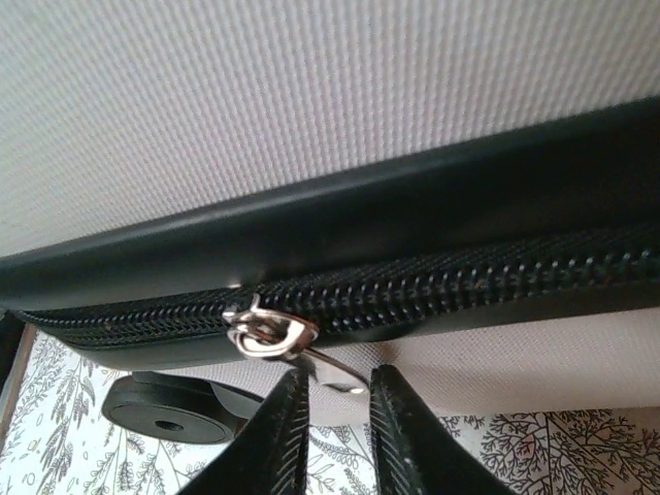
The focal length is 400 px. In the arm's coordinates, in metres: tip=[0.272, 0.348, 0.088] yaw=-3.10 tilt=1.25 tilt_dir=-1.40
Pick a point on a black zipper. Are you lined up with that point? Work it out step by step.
Black zipper: pixel (463, 284)
Going straight down, the gripper lands at: (339, 385)
Offset right in the image ≈ 0.035 m
Offset up in the image ≈ -0.006 m (as if seen from straight overhead; perspective puts the point's pixel above the landing spot)
Image right, in the arm's axes = (cos(yaw), sin(yaw)) = (cos(-3.10), sin(-3.10)) = (-0.999, -0.042)
Image up, in the arm's axes = (-sin(yaw), cos(yaw)) = (0.042, -0.999)
Move = offset right × image right + offset up × image up = 0.035 × (-0.999, -0.042) + (-0.006) × (0.042, -0.999) = (-0.035, 0.005) m
New position = tip + move = (0.272, 0.348) + (-0.035, 0.005) = (0.237, 0.353) m
Length of the move = √((-0.035)² + 0.005²) = 0.035 m
Lined up (within 0.02 m)? 0.035 ≥ 0.02, so no
